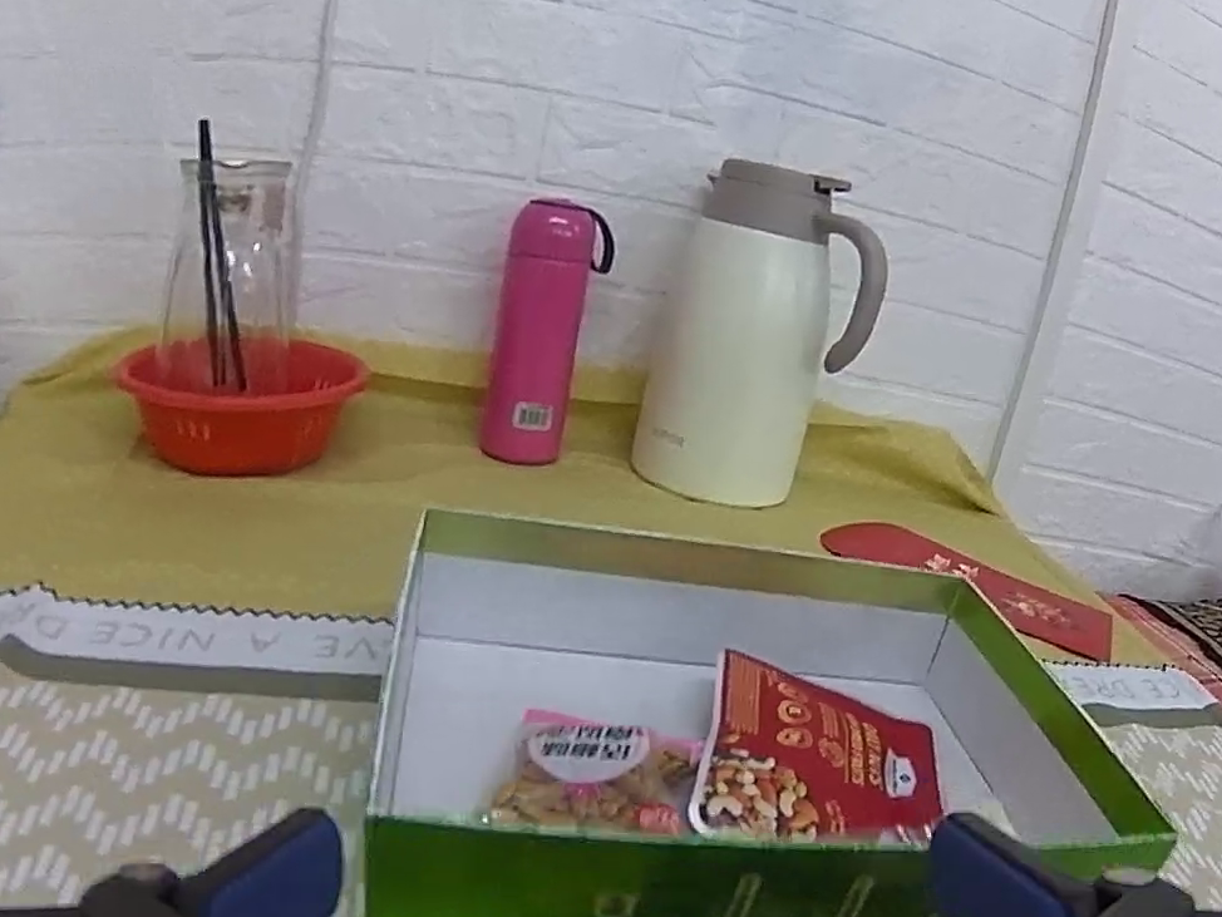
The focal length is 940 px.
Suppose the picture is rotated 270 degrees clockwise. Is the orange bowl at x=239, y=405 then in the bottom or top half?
bottom

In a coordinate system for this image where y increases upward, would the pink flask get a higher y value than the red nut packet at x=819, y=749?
yes

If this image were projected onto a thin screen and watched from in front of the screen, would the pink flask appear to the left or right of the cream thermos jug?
left

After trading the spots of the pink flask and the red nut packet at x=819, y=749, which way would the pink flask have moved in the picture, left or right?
right

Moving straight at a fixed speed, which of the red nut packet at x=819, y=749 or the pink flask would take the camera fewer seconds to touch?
the red nut packet

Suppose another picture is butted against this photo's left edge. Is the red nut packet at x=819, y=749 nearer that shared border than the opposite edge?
no

